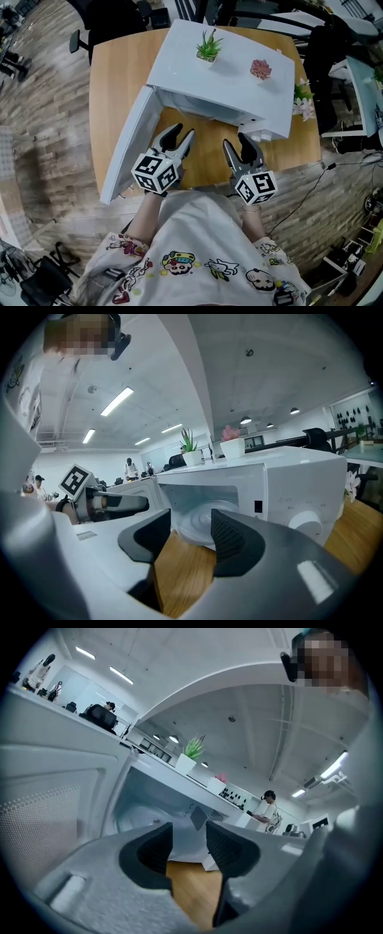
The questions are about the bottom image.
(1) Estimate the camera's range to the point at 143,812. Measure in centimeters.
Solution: Roughly 31.0 centimeters.
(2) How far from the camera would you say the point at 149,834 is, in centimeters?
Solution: About 6.2 centimeters.
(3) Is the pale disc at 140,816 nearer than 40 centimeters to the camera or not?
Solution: yep
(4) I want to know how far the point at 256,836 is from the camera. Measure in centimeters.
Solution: Estimated at 4.9 centimeters.
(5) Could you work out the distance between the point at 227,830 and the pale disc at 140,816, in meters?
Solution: ~0.313 meters
